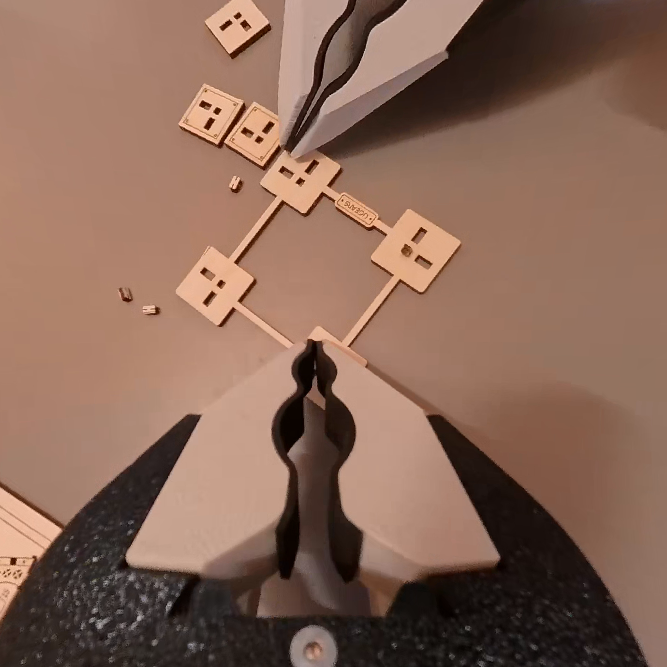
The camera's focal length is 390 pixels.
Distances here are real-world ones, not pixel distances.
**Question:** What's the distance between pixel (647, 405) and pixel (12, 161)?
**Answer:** 29.5 centimetres.

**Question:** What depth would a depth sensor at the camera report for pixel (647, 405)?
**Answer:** 14.0 centimetres.

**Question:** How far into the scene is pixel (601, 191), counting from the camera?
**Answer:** 16.1 centimetres.

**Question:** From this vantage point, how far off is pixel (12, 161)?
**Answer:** 19.8 centimetres.

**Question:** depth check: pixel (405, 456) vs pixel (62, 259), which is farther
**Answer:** Pixel (62, 259).

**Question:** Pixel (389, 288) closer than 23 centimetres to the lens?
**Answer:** Yes.

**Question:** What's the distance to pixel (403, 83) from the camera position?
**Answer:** 15.2 centimetres.

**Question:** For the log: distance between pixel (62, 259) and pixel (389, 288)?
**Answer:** 15.0 centimetres.

